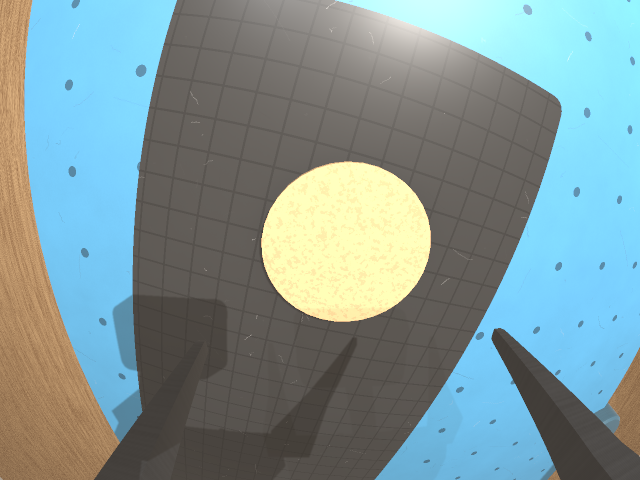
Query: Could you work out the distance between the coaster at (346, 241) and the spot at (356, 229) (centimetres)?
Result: About 0.8 cm
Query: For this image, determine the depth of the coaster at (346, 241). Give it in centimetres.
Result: About 16.1 cm
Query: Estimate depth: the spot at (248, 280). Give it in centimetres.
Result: About 17.2 cm
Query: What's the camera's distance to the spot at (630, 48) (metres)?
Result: About 0.122 m
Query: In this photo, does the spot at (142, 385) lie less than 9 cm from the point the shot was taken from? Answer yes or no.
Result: No
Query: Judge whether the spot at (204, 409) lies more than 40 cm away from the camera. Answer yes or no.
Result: No
